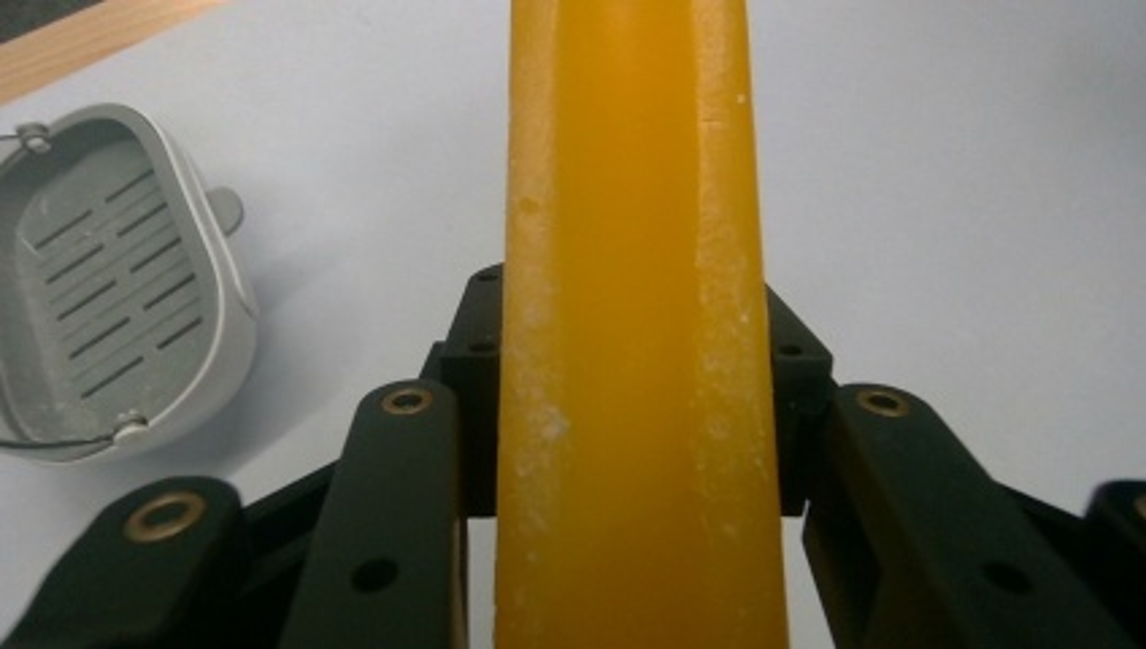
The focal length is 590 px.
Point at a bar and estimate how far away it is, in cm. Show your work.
Location: (636, 204)
Edges: (504, 324), (766, 324)
Size in the image = 766 - 504 = 262 px
Real size: about 3.4 cm
Depth = focal length * real size / size in the image = 590 * 3.4 / 262 = 7.7 cm
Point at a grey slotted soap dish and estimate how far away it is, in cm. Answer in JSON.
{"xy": [109, 271], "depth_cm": 20.8}
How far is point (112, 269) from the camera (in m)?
0.208
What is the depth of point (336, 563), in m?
0.053
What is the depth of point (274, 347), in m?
0.237
